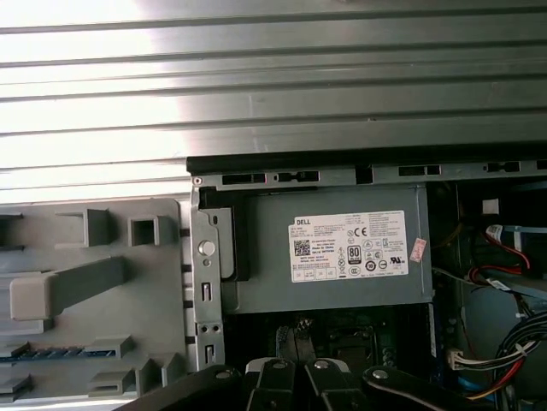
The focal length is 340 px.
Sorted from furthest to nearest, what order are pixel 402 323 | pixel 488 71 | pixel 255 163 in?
pixel 488 71 > pixel 402 323 > pixel 255 163

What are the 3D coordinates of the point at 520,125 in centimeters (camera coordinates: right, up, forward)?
(28.6, 9.7, 38.4)

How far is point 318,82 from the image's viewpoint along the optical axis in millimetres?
384

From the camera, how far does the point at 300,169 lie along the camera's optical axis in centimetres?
21.2

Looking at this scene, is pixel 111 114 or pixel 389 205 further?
pixel 111 114

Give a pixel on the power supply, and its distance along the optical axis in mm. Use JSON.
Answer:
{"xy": [342, 256], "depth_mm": 221}

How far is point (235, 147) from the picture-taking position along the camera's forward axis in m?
0.38

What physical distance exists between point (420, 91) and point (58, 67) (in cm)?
41.3

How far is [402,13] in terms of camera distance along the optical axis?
0.39 meters

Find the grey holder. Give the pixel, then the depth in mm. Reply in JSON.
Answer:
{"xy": [77, 282], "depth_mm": 272}

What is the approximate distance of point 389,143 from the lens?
383 millimetres

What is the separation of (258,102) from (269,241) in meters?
0.21

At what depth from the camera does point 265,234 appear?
0.723ft

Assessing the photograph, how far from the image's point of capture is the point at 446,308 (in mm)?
362

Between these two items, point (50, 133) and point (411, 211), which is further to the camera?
point (50, 133)

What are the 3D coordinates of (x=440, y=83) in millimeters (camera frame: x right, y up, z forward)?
(194, 145, 386)

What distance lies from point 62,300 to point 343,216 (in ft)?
0.69

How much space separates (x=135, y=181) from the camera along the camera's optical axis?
377 mm

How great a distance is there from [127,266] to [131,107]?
17.8 centimetres
